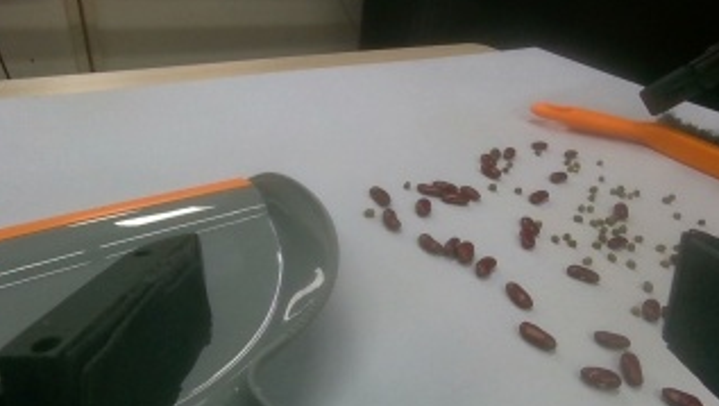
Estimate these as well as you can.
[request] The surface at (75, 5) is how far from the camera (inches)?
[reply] 49.6
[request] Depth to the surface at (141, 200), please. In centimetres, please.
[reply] 25.0
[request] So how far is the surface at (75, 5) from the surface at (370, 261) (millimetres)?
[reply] 1345
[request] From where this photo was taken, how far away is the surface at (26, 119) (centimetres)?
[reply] 32.2
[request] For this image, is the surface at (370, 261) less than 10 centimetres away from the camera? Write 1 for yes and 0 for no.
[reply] 0
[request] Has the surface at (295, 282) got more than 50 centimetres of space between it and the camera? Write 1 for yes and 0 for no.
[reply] 0
